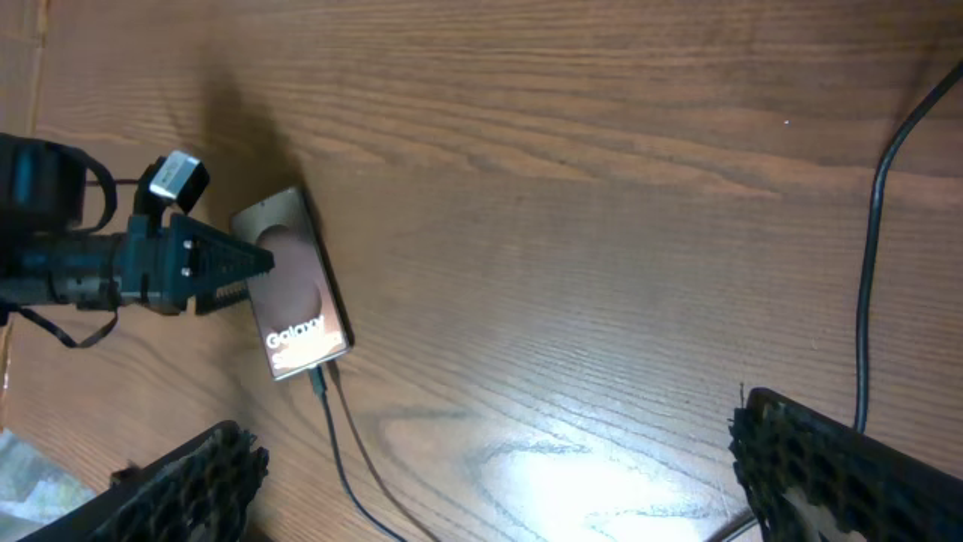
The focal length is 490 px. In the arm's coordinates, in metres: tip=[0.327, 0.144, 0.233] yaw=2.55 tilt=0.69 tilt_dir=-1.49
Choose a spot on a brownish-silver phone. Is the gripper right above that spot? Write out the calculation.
Brownish-silver phone: pixel (303, 330)
Spot straight below the gripper: (652, 355)
Gap right in the image ≈ -0.291 m
Gap up in the image ≈ 0.009 m
Image right, in the arm's axes = (cos(yaw), sin(yaw)) = (cos(2.55), sin(2.55)) = (-0.830, 0.558)
Image up, in the arm's axes = (-sin(yaw), cos(yaw)) = (-0.558, -0.830)
Move = gap right · image right + gap up · image up = -0.291 · (-0.830, 0.558) + 0.009 · (-0.558, -0.830) = (0.237, -0.170) m
Target = tip + move = (0.327, 0.144) + (0.237, -0.170) = (0.564, -0.026) m
Length of the move = √(0.237² + (-0.170)²) = 0.292 m
Lined up (within 0.02 m)? 0.292 ≥ 0.02, so no
